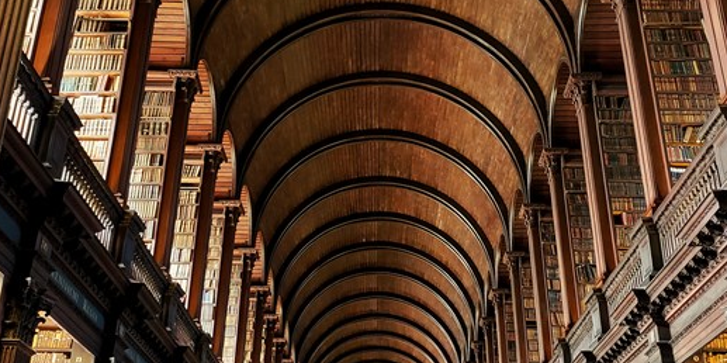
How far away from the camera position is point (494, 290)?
23070mm

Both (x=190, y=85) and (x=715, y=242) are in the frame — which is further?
(x=190, y=85)

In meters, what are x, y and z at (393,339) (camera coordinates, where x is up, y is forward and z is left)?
(-7.43, 39.07, -1.39)

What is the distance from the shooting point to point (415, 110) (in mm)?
21454

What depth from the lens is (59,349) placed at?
9.82 metres

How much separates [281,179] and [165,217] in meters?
9.41

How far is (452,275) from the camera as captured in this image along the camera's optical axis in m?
28.7

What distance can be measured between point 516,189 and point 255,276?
7.88 m

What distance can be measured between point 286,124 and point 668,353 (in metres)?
12.7

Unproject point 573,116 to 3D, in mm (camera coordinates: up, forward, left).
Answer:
(1300, 16376, -4163)

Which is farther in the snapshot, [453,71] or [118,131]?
[453,71]

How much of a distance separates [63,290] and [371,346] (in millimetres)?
32919

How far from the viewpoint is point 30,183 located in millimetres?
7129

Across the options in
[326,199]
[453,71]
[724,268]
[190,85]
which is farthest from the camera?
[326,199]

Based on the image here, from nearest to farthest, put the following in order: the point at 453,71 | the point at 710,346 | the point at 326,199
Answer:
the point at 710,346, the point at 453,71, the point at 326,199

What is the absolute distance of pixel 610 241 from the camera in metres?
12.7

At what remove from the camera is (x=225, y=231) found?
58.7 feet

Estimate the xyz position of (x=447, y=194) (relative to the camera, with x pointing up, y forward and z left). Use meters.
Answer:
(-0.40, 24.66, -2.52)

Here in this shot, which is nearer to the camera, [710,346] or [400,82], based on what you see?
[710,346]

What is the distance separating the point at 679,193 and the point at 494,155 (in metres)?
11.8

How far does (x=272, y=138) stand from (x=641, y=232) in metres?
12.0

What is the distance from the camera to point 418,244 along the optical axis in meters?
29.2

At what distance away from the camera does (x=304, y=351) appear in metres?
34.9
